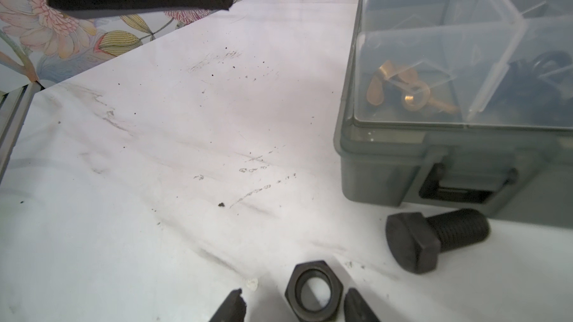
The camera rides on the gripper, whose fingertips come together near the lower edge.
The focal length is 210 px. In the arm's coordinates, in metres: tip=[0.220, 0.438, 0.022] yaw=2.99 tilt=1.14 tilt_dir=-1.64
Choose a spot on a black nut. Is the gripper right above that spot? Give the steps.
Black nut: at (314, 293)
Where the gripper would land: (289, 300)
Gap right in the image ~ 0.010 m
Gap up in the image ~ 0.005 m
Image right, in the arm's axes = (cos(yaw), sin(yaw)) = (cos(2.99), sin(2.99)) = (-0.989, 0.151)
Image up, in the arm's axes = (-sin(yaw), cos(yaw)) = (-0.151, -0.989)
Move = gap right * image right + gap up * image up = 0.010 * (-0.989, 0.151) + 0.005 * (-0.151, -0.989) = (-0.011, -0.003) m
Target = tip + move = (0.220, 0.438) + (-0.011, -0.003) = (0.209, 0.435) m
Distance to move = sqrt((-0.011)**2 + (-0.003)**2) = 0.011 m
Lined up (within 0.02 m)? 0.011 < 0.02, so yes
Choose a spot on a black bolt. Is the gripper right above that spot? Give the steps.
Black bolt: at (433, 236)
Where the gripper would land: (289, 300)
Gap right in the image ~ 0.062 m
Gap up in the image ~ 0.018 m
Image right, in the arm's axes = (cos(yaw), sin(yaw)) = (cos(2.99), sin(2.99)) = (-0.989, 0.151)
Image up, in the arm's axes = (-sin(yaw), cos(yaw)) = (-0.151, -0.989)
Move = gap right * image right + gap up * image up = 0.062 * (-0.989, 0.151) + 0.018 * (-0.151, -0.989) = (-0.064, -0.008) m
Target = tip + move = (0.220, 0.438) + (-0.064, -0.008) = (0.156, 0.430) m
Distance to move = sqrt((-0.064)**2 + (-0.008)**2) = 0.064 m
Lined up (within 0.02 m)? 0.064 >= 0.02, so no
